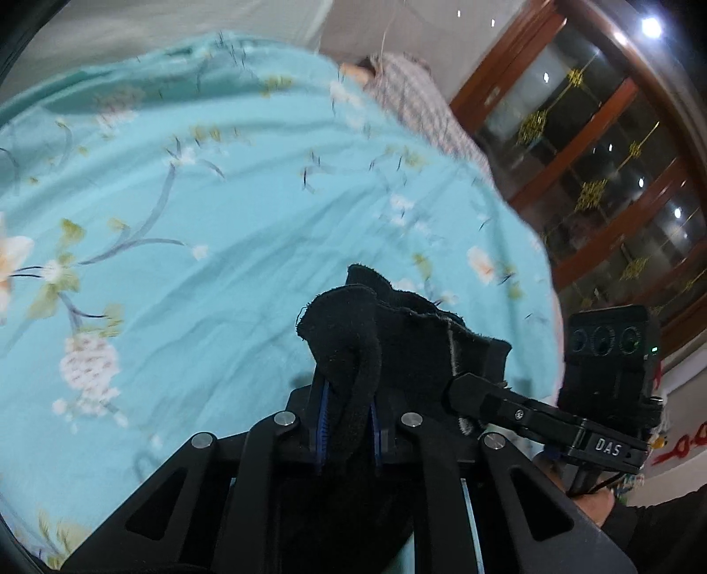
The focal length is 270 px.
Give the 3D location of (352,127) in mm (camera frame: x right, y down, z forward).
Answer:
(7, -237, 330)

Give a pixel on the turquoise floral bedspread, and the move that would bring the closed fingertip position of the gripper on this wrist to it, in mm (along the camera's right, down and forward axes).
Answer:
(186, 230), offset (-112, -80, 31)

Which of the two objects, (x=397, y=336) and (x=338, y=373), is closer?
(x=338, y=373)

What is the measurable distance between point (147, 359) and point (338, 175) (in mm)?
234

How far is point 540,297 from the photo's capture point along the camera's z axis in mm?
334

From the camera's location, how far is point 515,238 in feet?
1.24

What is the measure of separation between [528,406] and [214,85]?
43.8 cm

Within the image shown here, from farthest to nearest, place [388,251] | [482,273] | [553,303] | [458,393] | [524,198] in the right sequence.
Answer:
[524,198] → [553,303] → [482,273] → [388,251] → [458,393]

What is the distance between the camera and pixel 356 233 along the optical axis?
232mm

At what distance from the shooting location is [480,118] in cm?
147.8

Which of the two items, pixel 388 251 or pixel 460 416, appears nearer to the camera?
pixel 460 416

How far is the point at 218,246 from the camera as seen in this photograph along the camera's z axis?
168 mm

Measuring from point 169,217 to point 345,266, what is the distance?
14.0 centimetres

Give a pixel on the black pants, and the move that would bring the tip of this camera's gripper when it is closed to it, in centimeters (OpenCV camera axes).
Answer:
(398, 336), offset (2.6, -1.5, 0.4)

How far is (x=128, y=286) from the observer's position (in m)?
0.13

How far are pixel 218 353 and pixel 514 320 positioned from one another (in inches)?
12.17

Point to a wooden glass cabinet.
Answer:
[619,177]

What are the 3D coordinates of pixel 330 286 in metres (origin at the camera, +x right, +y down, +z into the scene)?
(-0.013, -0.007, 0.197)

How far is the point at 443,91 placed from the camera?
1.31 meters

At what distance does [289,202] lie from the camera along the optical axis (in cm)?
21.3

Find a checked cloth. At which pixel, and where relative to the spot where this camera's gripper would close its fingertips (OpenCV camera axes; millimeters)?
[416, 102], offset (317, -939, 877)
